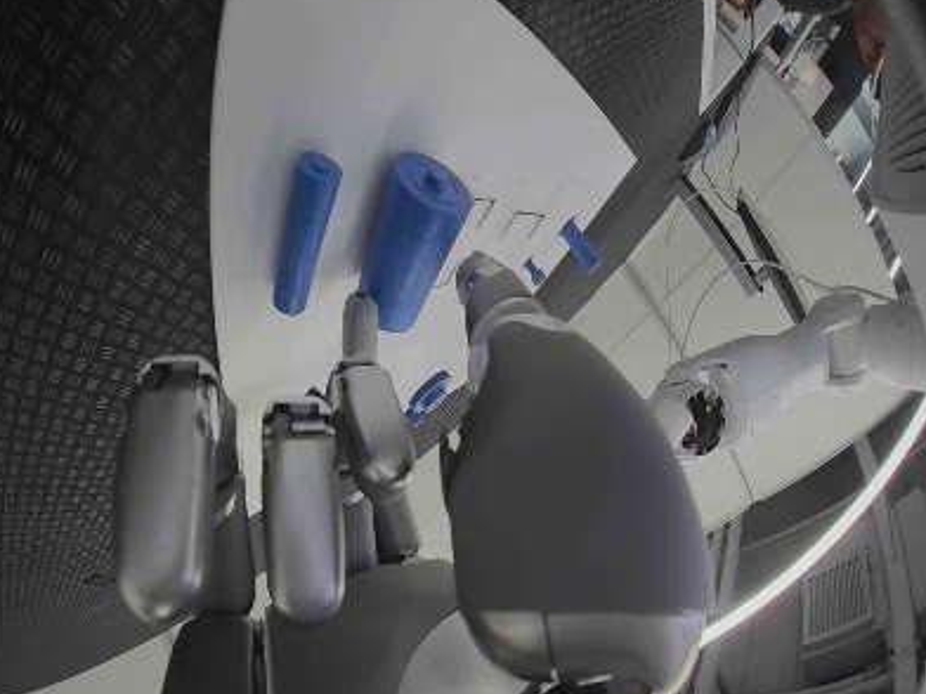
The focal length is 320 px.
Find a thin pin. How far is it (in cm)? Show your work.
Pixel: (305, 232)
Opposite edges: (282, 313), (322, 155)
Size in the image = √((322 − 282)² + (313 − 155)²) = 163 px
Real size ≈ 5.0 cm
Depth = focal length × real size ÷ size in the image = 320 × 5.0 ÷ 163 = 9.8 cm
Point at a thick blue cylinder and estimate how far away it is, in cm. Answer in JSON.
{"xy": [416, 239], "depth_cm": 11.3}
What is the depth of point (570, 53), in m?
0.121
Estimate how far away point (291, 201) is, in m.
0.089
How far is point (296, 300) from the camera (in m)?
0.112
